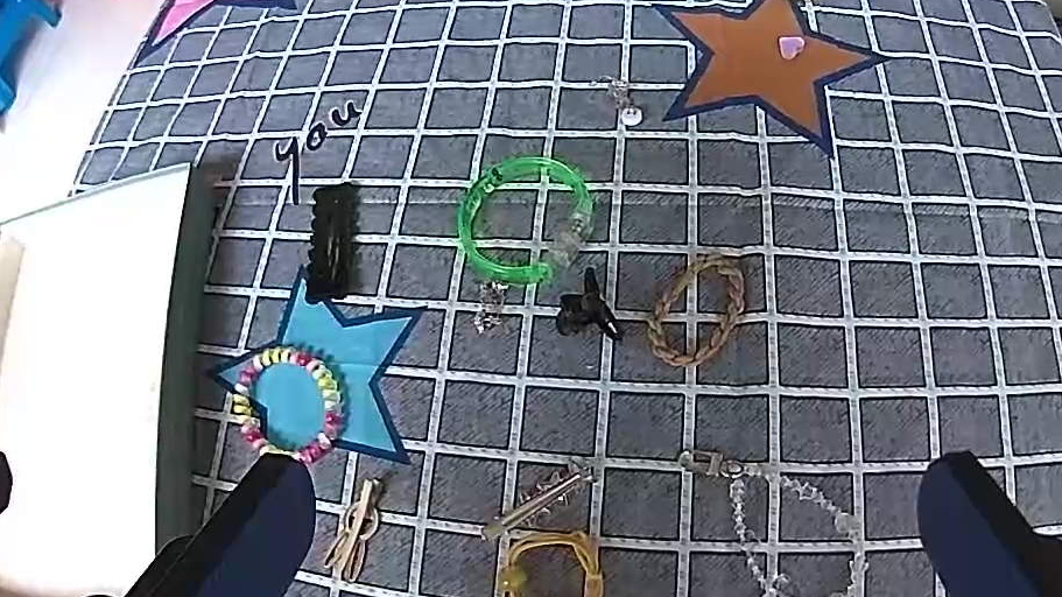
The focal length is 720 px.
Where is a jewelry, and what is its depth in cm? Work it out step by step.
Location: (694, 268)
Edge pixels: (664, 287), (733, 333)
Size in the image = sqrt((733 - 664)^2 + (333 - 287)^2) = 83 px
True size ≈ 4.3 cm
Depth = focal length * true size / size in the image = 720 * 4.3 / 83 = 37.3 cm
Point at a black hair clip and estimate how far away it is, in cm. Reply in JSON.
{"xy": [331, 211], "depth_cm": 41.8}
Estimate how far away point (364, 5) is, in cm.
50.9
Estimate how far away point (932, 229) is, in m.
0.390
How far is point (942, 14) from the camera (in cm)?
47.2
